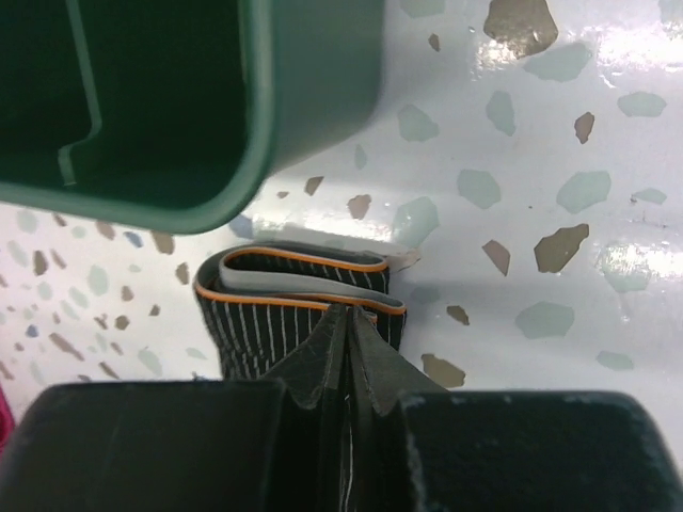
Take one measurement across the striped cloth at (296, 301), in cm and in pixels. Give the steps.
Actual size ~ 7.2 cm
Opposite edges: (205, 321), (387, 283)
Size in the image = sqrt((387 - 205)**2 + (321 - 283)**2) = 186 px
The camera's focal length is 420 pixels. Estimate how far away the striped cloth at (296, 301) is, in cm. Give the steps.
Depth = focal length * actual size / size in the image = 420 * 7.2 / 186 = 16.3 cm
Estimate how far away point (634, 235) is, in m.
0.130
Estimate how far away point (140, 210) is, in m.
0.090
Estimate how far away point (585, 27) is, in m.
0.116
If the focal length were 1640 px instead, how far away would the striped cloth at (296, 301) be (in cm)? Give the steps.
Depth = focal length * actual size / size in the image = 1640 * 7.2 / 186 = 63.5 cm
